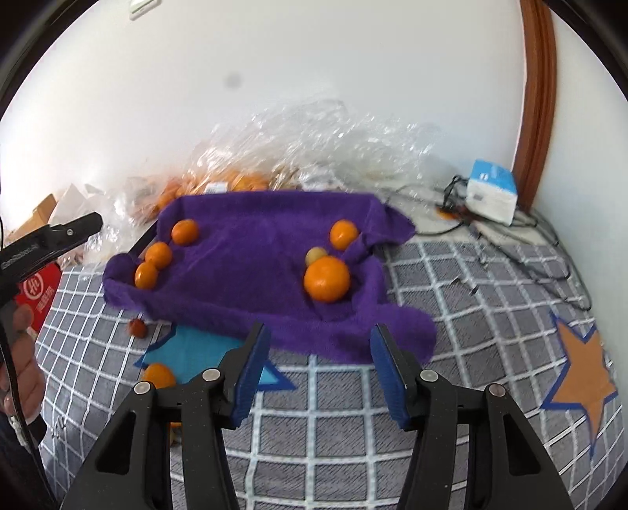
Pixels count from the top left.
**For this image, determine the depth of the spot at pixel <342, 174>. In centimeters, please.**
34.7

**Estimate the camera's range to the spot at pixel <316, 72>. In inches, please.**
12.8

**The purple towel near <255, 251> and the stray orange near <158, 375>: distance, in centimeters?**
18.2

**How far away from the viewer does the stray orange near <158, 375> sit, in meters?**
0.158

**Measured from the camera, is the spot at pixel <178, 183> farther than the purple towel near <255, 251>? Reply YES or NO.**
YES

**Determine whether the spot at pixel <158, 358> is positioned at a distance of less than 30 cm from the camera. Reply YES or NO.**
YES

